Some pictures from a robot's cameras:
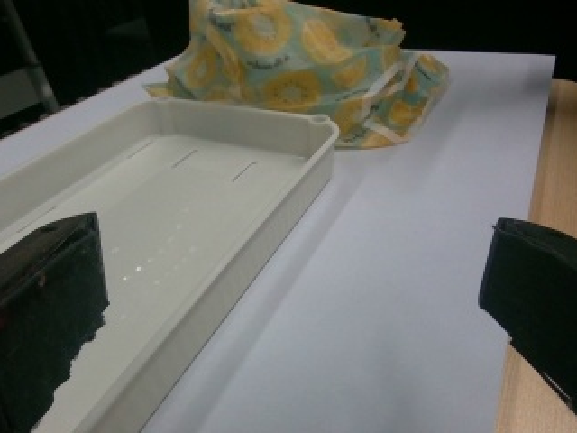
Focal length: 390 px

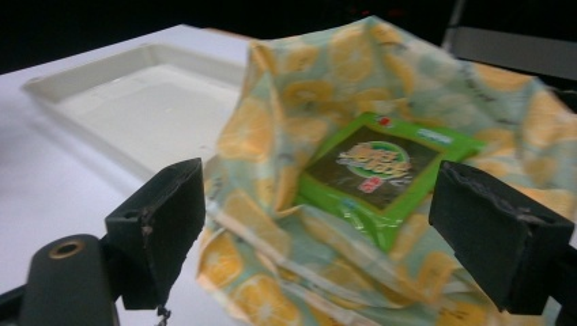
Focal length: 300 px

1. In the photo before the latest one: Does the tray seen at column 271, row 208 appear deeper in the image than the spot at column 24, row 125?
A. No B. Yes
A
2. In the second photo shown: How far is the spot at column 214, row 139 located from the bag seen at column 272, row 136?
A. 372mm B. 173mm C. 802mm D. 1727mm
B
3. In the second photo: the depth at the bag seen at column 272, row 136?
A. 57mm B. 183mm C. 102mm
B
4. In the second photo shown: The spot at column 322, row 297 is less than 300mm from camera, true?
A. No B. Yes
B
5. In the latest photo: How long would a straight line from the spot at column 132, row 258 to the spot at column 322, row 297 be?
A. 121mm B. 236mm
A
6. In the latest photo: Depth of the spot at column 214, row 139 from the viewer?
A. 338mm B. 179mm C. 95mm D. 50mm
A
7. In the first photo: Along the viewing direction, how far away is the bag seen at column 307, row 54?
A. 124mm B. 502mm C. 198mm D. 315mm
D
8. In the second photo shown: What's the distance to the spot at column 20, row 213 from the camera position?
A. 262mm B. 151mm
A
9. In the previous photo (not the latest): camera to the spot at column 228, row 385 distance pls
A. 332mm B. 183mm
B
